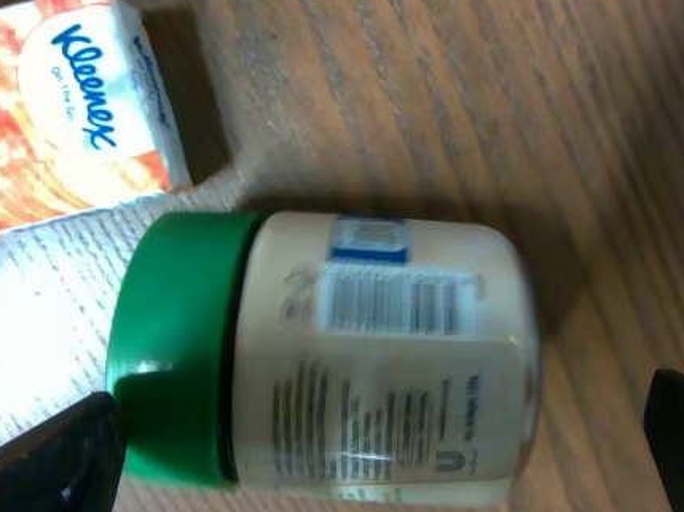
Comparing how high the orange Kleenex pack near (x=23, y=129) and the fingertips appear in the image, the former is higher.
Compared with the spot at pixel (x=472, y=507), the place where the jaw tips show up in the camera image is higher.
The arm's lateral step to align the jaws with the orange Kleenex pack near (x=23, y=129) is 84mm left.
